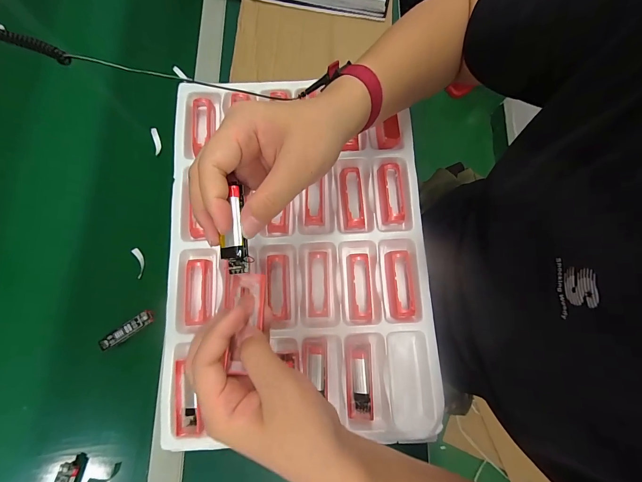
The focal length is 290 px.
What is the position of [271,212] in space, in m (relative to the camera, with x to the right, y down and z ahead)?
(-0.035, -0.020, 0.210)

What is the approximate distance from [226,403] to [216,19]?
59.2 cm

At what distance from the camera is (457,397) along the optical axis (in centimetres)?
51.7

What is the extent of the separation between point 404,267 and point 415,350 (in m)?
0.101

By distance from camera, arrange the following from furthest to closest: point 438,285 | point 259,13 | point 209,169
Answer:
point 259,13 > point 438,285 > point 209,169

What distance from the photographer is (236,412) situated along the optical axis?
19.6 cm

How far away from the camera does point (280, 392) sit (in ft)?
0.641

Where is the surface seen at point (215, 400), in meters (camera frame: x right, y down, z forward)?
(-0.070, 0.106, 0.196)

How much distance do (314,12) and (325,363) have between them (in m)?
0.552

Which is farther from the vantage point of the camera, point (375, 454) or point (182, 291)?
point (182, 291)

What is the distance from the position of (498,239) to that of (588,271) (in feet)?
0.479

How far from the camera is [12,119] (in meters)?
0.445

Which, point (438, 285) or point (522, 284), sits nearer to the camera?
point (522, 284)

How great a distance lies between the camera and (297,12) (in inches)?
19.74

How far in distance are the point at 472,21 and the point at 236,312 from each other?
0.361 metres

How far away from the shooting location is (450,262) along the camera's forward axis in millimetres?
392

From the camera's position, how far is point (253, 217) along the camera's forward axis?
208 mm

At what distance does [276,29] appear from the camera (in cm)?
48.7

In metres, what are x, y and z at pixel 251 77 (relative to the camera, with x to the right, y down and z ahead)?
(-0.116, -0.275, 0.497)

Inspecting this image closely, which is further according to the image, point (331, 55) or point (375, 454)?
point (331, 55)

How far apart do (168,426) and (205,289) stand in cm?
14.9

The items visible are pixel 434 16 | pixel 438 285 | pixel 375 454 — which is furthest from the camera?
pixel 438 285

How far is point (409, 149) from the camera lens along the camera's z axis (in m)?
0.389
